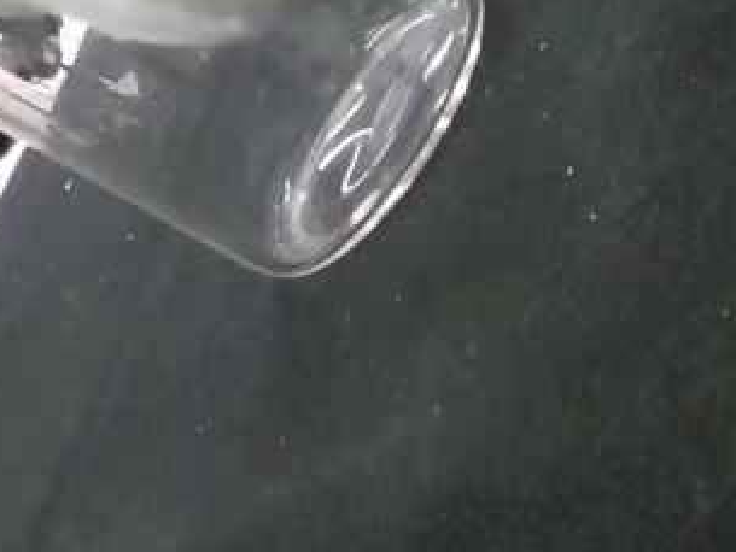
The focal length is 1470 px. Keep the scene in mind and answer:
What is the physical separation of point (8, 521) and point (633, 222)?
0.665ft

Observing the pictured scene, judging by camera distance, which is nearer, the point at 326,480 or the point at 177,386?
the point at 326,480

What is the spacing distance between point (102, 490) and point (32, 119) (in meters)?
0.09

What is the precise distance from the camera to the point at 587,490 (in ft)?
0.47

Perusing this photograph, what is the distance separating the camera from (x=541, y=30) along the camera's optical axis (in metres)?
0.21

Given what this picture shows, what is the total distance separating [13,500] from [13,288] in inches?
5.60

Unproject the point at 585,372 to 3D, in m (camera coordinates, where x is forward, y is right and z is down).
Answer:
(0.156, 0.023, 0.010)

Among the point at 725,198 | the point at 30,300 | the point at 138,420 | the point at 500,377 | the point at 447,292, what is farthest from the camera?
the point at 30,300

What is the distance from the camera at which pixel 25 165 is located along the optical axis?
1.893 feet

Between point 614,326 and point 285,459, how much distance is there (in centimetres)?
7.2

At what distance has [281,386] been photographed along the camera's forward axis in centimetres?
22.9

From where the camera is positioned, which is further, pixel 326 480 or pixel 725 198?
pixel 326 480

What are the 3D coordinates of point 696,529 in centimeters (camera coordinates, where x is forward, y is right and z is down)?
(12.7, 2.9, 2.2)

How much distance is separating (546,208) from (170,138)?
2.74 inches

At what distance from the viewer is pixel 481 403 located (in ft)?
0.56

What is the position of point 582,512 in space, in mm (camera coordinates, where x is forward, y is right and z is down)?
(143, 21, 23)

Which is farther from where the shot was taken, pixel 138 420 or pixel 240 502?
pixel 138 420

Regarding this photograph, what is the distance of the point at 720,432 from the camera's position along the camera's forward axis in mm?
132

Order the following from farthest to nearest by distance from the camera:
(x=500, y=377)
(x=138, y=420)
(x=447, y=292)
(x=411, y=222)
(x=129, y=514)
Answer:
(x=138, y=420), (x=129, y=514), (x=411, y=222), (x=447, y=292), (x=500, y=377)

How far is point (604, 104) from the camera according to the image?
0.605 ft

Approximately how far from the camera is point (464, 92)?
0.744ft

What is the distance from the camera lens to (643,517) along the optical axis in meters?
0.14
